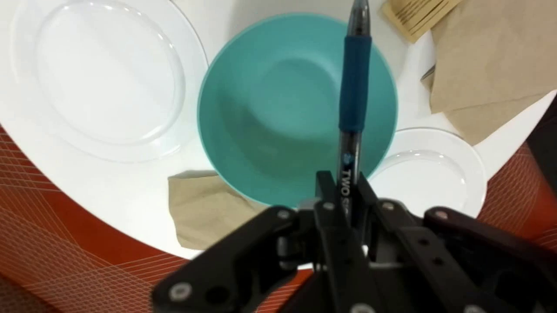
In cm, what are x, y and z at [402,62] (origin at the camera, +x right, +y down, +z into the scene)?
(12.1, -9.5, 31.9)

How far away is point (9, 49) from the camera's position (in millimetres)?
296

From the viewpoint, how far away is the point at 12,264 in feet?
2.349

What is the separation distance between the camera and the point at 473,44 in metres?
0.308

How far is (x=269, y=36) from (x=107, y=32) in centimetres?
15.0

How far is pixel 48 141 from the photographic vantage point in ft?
1.103

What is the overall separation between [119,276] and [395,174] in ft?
2.235

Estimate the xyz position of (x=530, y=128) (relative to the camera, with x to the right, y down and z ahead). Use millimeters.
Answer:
(275, -33, 354)

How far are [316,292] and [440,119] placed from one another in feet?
1.037

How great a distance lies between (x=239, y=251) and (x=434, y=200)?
35.2cm

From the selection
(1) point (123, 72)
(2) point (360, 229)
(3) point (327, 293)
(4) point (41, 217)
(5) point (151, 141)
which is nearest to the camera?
(3) point (327, 293)

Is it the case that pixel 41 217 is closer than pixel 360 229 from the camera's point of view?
No

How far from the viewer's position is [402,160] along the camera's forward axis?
1.183 ft

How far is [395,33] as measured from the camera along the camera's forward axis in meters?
0.307

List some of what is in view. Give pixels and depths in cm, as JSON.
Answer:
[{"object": "pen", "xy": [352, 104], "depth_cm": 14.1}]

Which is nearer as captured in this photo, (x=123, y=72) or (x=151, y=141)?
(x=123, y=72)

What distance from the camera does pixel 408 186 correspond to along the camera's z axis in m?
0.377

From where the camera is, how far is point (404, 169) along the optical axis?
366 mm
